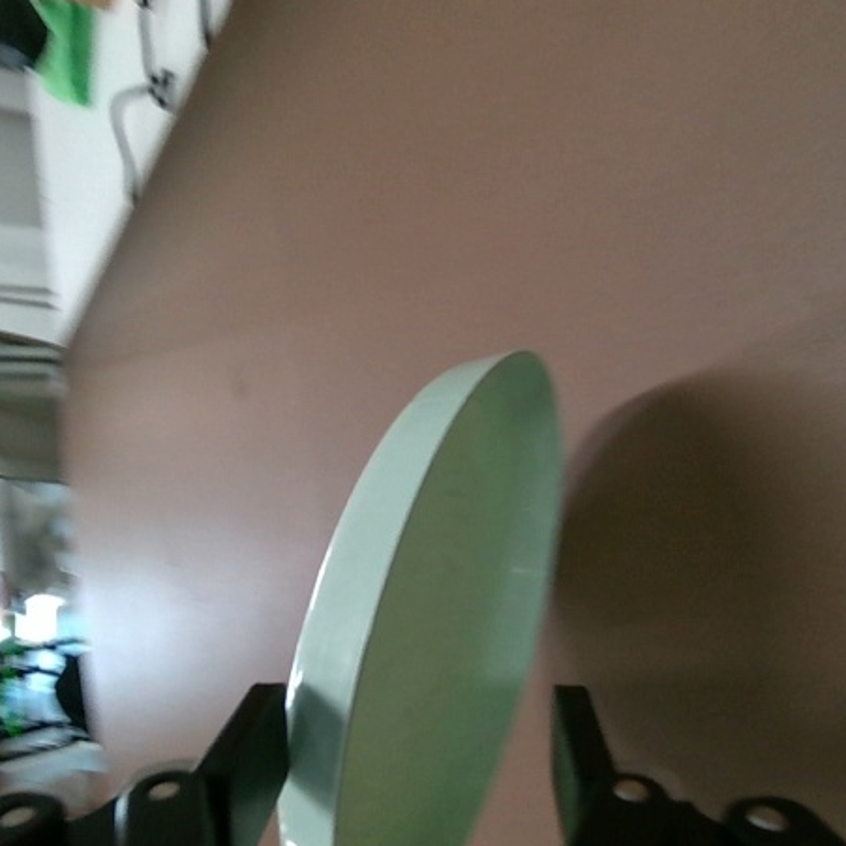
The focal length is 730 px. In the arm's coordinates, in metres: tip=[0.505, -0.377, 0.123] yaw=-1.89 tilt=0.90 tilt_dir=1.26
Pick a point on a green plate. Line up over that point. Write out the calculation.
Green plate: pixel (415, 648)
Where the gripper would land: (419, 720)
Offset right in the image ≈ -0.020 m
Offset up in the image ≈ 0.008 m
Image right, in the arm's axes = (cos(yaw), sin(yaw)) = (cos(-1.89), sin(-1.89)) = (-0.314, -0.949)
Image up, in the arm's axes = (-sin(yaw), cos(yaw)) = (0.949, -0.314)
Move = offset right × image right + offset up × image up = -0.020 × (-0.314, -0.949) + 0.008 × (0.949, -0.314) = (0.014, 0.016) m
New position = tip + move = (0.505, -0.377) + (0.014, 0.016) = (0.519, -0.361) m
Length of the move = √(0.014² + 0.016²) = 0.021 m
Already lined up (within 0.02 m)? 0.021 ≥ 0.02, so no
